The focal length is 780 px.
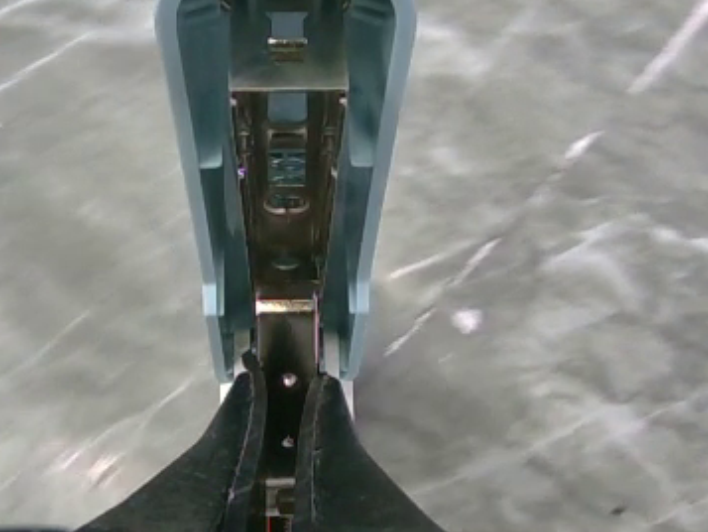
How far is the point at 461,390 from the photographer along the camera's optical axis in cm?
20.0

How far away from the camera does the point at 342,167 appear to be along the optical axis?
0.111 meters

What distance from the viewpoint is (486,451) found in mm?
196

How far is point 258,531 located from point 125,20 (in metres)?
0.177

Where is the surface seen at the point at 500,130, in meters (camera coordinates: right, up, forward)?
(0.039, 0.036, 0.214)

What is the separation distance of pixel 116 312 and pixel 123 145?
4.7 centimetres

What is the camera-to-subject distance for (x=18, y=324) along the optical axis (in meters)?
0.206

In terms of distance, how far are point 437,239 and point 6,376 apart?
4.74 inches

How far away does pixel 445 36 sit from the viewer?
0.220m

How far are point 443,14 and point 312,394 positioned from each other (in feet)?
0.435

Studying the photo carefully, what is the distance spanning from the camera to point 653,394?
19.8 cm

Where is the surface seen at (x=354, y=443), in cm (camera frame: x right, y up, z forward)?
(0.0, -2.5, 10.7)

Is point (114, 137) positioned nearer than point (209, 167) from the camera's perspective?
No

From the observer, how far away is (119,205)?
21.2 cm

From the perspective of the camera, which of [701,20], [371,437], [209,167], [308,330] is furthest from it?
[701,20]

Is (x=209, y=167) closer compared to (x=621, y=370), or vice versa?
(x=209, y=167)

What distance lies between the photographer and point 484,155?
0.697ft

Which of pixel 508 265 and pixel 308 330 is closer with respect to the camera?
pixel 308 330

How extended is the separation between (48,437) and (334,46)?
148mm

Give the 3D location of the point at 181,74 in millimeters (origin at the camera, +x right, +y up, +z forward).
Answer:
(-21, 23, 93)

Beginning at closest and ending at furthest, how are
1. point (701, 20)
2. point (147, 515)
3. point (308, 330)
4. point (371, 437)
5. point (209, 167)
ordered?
point (147, 515) < point (209, 167) < point (308, 330) < point (371, 437) < point (701, 20)

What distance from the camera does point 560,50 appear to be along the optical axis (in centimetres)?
21.8

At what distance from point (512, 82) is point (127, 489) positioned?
0.488 ft
